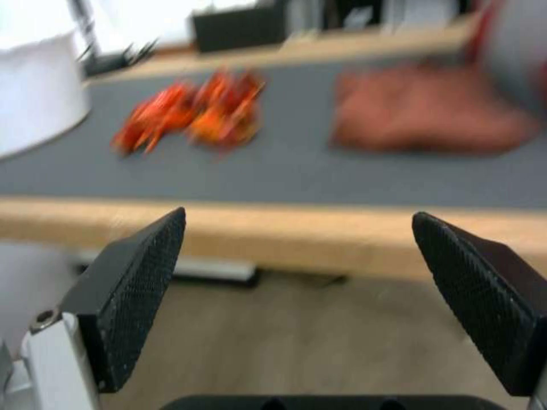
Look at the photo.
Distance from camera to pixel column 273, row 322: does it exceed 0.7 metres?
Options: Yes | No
Yes
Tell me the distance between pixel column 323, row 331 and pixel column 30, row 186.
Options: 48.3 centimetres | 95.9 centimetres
95.9 centimetres
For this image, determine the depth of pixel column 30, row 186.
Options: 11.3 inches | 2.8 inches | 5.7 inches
11.3 inches
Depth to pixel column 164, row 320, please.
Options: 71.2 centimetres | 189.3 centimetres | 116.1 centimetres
116.1 centimetres
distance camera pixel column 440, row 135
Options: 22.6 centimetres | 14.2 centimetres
22.6 centimetres
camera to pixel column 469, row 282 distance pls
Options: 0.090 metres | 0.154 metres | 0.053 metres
0.090 metres
